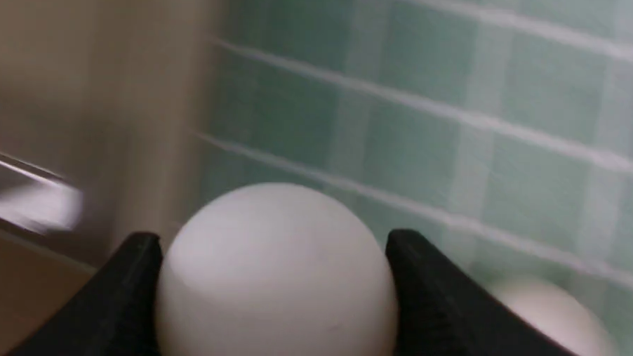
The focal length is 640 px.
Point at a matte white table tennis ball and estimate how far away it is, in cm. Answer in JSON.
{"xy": [276, 284], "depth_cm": 9.5}
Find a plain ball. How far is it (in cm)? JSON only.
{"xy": [542, 304], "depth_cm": 23.7}
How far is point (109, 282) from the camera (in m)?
0.095
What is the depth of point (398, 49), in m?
0.234
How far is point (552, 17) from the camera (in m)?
0.228
